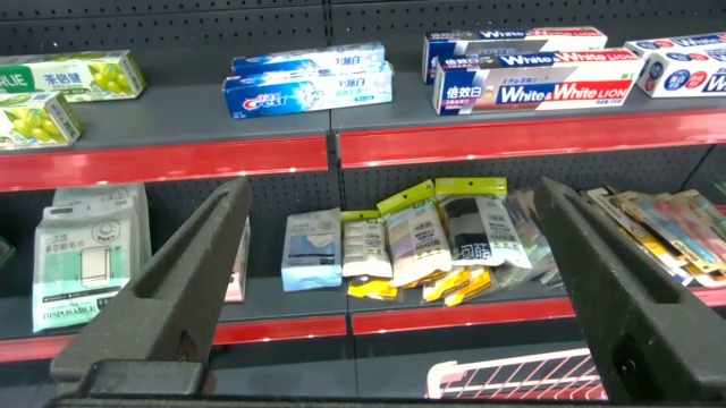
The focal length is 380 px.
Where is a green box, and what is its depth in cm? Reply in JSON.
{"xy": [41, 124], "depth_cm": 39.5}
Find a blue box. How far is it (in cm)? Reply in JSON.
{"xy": [270, 94], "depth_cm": 43.7}
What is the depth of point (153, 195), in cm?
85.6
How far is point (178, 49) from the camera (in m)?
0.63
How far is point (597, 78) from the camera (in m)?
0.43
